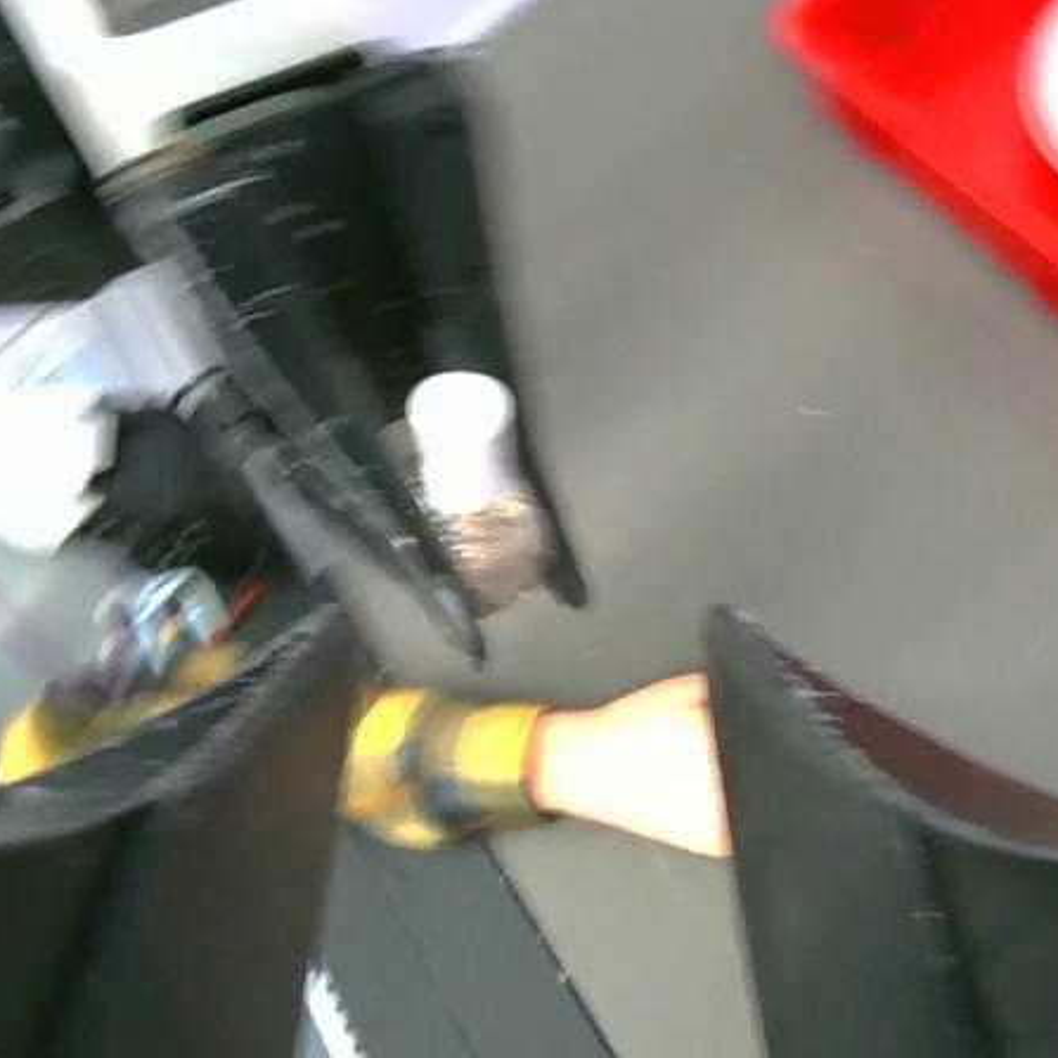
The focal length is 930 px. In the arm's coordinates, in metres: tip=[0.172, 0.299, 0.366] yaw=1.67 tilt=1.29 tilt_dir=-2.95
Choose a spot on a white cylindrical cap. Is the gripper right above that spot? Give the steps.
White cylindrical cap: at (457, 413)
Where the gripper would land: (754, 807)
Gap right in the image ≈ -0.019 m
Gap up in the image ≈ 0.045 m
Image right, in the arm's axes = (cos(yaw), sin(yaw)) = (cos(1.67), sin(1.67)) = (-0.099, 0.995)
Image up, in the arm's axes = (-sin(yaw), cos(yaw)) = (-0.995, -0.099)
Move = gap right × image right + gap up × image up = -0.019 × (-0.099, 0.995) + 0.045 × (-0.995, -0.099) = (-0.043, -0.023) m
Target = tip + move = (0.172, 0.299) + (-0.043, -0.023) = (0.129, 0.276) m
Distance to move = √((-0.043)² + (-0.023)²) = 0.049 m
Lined up (within 0.02 m)? 0.049 ≥ 0.02, so no
